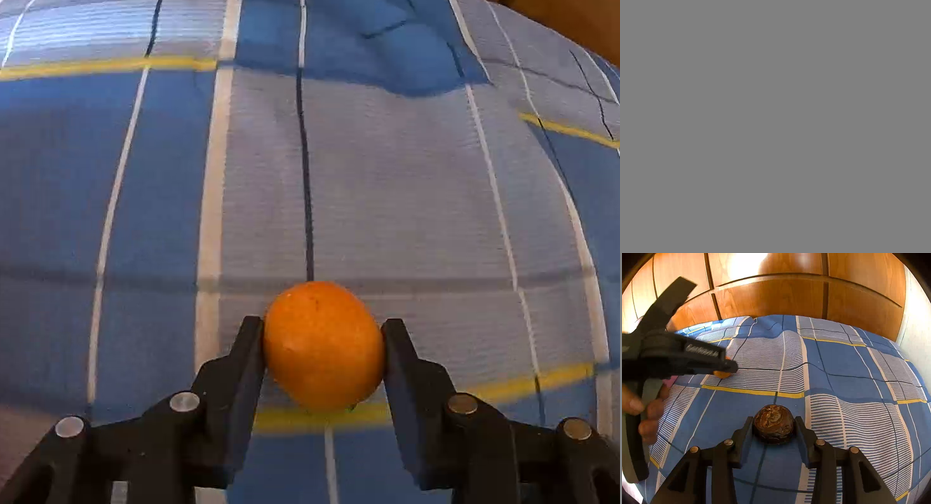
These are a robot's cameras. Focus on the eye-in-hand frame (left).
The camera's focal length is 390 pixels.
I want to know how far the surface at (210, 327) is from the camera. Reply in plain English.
Looks like 4.9 in.
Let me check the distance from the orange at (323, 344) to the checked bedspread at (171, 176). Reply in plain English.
It's about 3.6 in.
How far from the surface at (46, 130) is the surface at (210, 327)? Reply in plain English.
~4.6 in
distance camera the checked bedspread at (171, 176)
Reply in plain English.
About 5.7 in.
